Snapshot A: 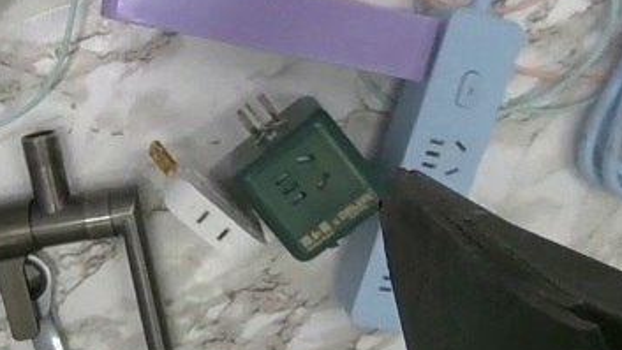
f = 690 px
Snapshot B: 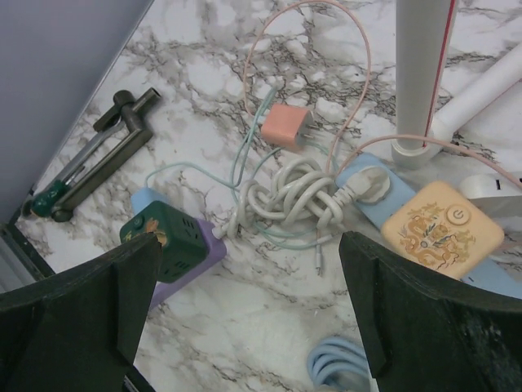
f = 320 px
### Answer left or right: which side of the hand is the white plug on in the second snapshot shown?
right

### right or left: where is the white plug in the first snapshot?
left

